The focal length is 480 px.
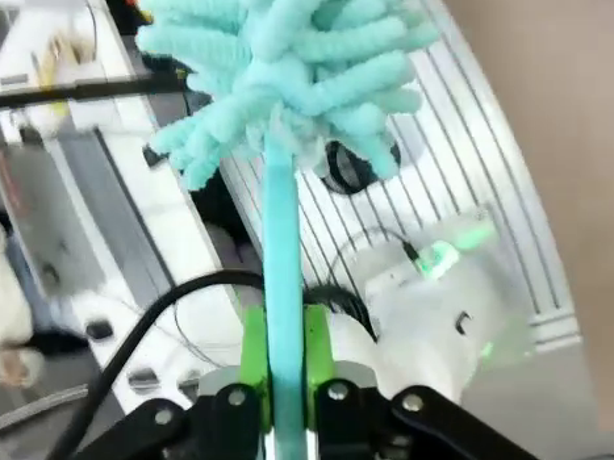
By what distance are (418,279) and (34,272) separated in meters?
0.681

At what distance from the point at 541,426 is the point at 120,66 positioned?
155.5 centimetres

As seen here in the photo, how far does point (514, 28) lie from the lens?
40.2 centimetres

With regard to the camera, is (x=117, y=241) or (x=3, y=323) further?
(x=3, y=323)

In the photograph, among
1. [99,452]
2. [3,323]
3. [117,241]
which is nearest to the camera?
[99,452]

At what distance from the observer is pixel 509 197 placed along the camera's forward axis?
0.583 m

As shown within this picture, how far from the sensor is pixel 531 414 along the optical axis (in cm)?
134.0

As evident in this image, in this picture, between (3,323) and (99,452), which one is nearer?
(99,452)

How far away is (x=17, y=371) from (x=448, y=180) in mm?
1391

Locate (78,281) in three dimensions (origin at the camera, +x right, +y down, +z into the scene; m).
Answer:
(-0.456, 0.108, 0.867)

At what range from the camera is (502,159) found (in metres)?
0.576

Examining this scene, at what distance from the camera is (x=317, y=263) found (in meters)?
0.787

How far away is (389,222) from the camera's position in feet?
2.262

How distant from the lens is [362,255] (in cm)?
72.4

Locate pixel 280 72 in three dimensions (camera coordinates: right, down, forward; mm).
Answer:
(-6, -36, 103)

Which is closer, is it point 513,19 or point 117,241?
point 513,19

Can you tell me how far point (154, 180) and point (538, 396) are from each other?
50.55 inches

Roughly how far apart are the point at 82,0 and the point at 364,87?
88.5 centimetres

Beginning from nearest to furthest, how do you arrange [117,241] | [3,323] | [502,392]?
[117,241]
[3,323]
[502,392]

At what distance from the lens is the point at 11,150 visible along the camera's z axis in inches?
32.43

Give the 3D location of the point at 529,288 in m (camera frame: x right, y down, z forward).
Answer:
(0.304, 0.081, 0.596)

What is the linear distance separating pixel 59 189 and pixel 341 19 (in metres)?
0.967

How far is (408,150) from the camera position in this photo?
646 millimetres
